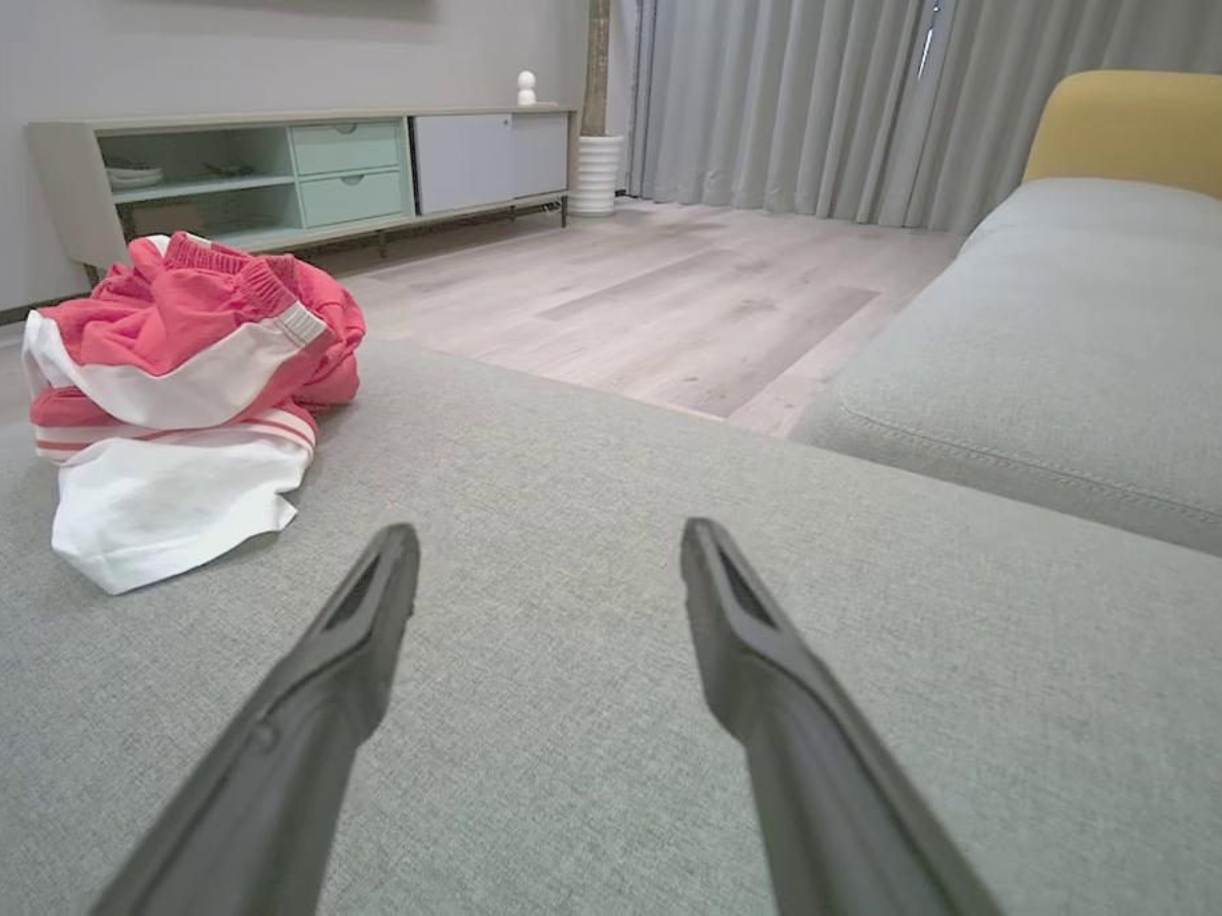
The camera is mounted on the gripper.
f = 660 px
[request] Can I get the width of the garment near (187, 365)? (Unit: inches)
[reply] 6.5 in
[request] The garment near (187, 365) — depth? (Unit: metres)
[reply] 0.288 m
